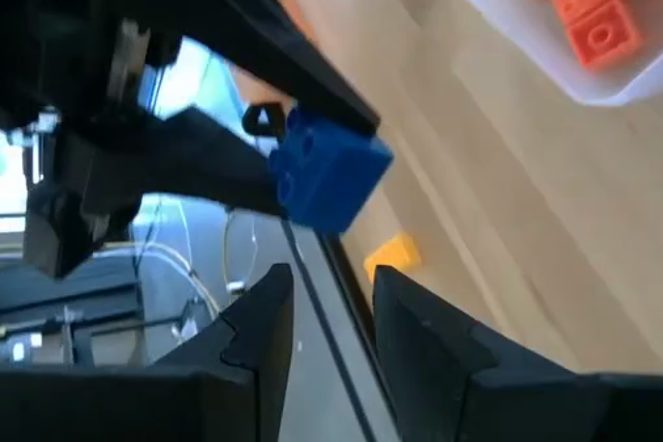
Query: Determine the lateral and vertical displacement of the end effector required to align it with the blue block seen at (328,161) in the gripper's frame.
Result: You'd move 1mm left and 26mm up.
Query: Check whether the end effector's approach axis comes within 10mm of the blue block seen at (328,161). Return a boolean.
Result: False
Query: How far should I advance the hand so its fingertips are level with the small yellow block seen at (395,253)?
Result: 312mm along the approach axis.
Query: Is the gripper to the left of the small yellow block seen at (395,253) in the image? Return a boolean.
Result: True
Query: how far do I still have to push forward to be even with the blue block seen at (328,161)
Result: Approx. 25mm.
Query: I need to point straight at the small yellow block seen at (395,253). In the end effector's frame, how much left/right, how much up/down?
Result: Go 94mm right and 141mm down.
